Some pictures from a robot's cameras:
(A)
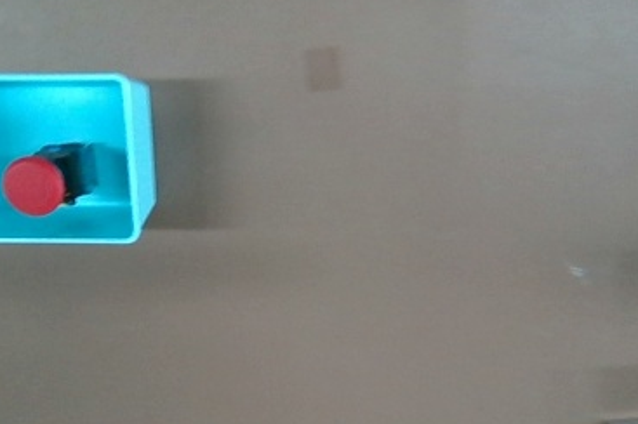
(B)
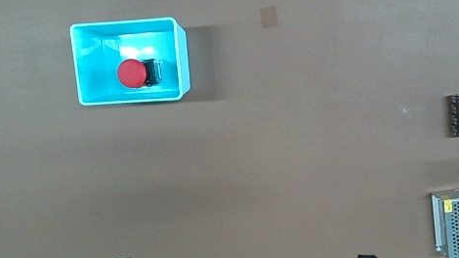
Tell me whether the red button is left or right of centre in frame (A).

Left.

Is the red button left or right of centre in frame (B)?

Left.

